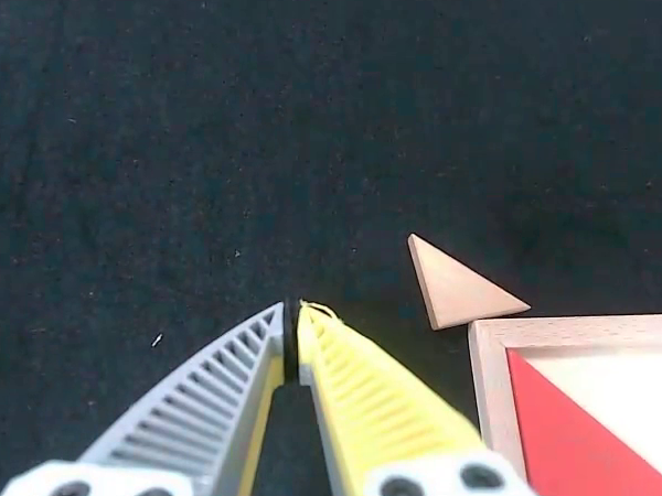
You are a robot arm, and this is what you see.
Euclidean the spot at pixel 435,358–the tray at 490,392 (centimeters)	2.0
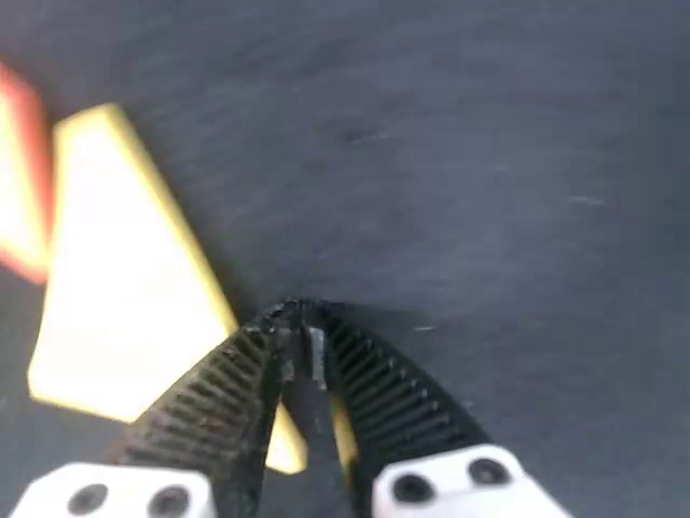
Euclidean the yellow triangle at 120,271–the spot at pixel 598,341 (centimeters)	12.3
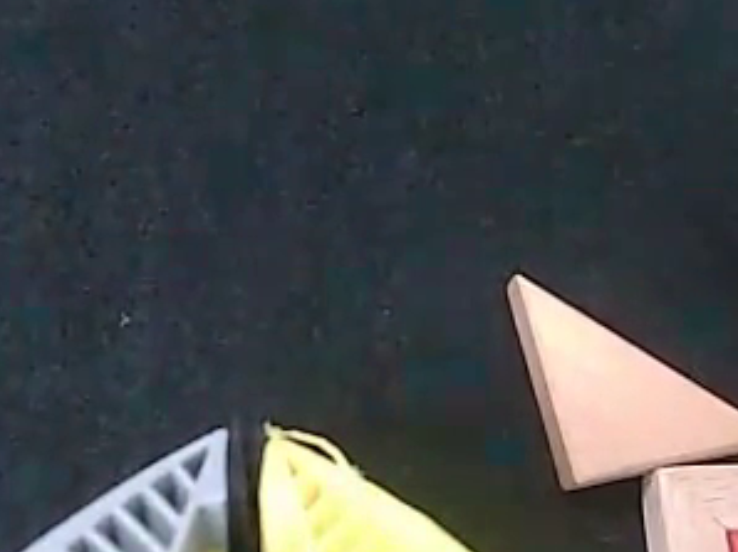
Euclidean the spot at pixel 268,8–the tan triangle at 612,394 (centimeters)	9.1
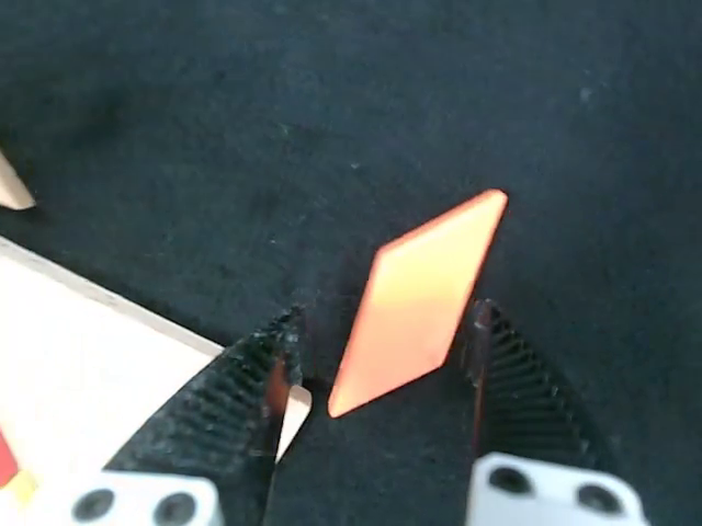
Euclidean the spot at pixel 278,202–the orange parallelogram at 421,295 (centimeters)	4.6
